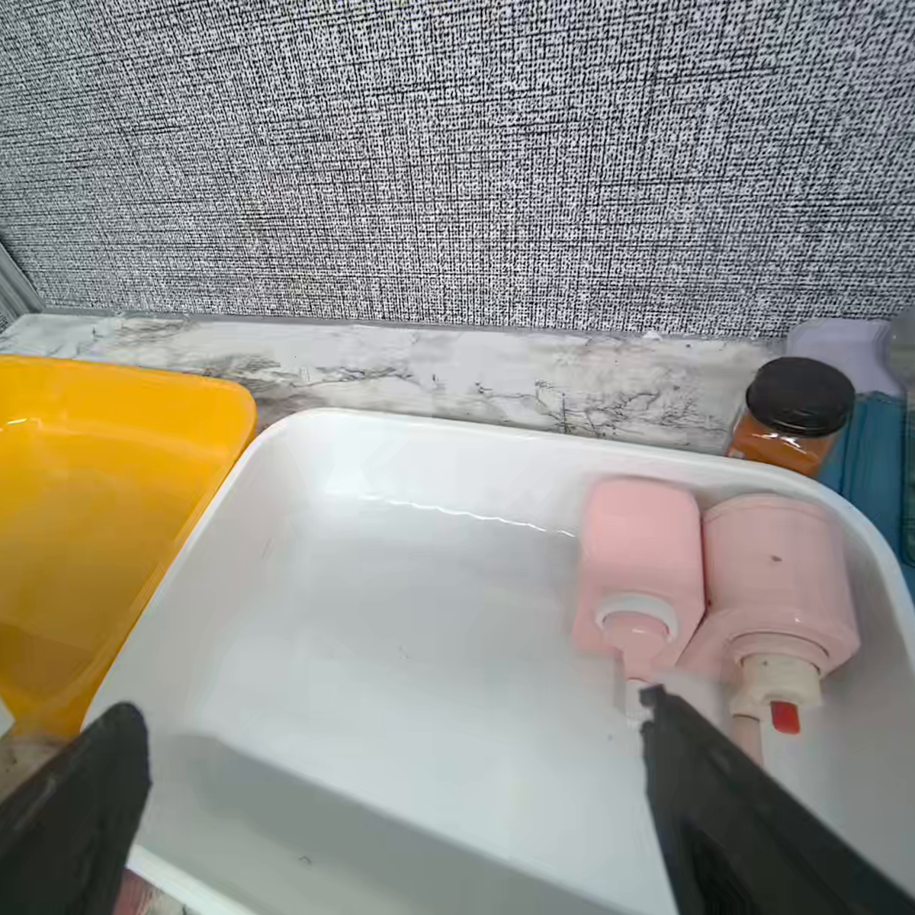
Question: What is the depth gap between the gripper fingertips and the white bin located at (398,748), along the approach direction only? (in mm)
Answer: 123

